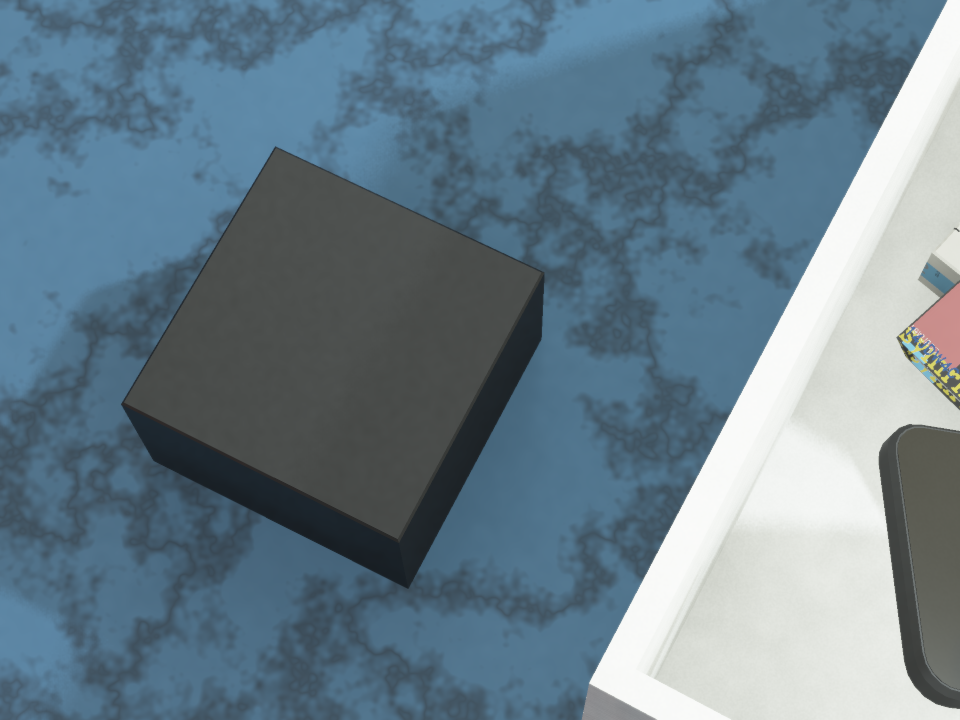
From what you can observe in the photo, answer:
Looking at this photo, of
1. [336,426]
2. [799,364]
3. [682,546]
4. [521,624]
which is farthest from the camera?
[521,624]

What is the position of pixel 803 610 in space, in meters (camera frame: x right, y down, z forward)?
(0.109, 0.084, 0.685)

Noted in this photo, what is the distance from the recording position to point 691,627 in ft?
2.24

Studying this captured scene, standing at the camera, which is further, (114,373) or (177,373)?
(114,373)

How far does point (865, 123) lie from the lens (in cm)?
74.7

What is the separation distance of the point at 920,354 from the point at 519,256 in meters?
0.15

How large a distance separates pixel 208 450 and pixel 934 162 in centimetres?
28.6

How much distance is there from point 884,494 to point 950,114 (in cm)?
26.7

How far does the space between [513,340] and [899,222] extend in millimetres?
161

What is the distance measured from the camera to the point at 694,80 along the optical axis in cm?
75.4

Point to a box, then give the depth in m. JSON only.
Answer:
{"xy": [339, 365], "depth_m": 0.650}

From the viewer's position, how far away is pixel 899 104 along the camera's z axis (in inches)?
19.94

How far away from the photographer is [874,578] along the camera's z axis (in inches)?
27.08

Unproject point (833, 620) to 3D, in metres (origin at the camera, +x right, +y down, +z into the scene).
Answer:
(0.119, 0.087, 0.683)

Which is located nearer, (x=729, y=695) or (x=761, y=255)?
(x=729, y=695)

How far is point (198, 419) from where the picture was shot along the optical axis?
2.115 ft

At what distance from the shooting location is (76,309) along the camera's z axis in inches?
28.63

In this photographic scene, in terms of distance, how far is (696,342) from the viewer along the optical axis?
2.362ft
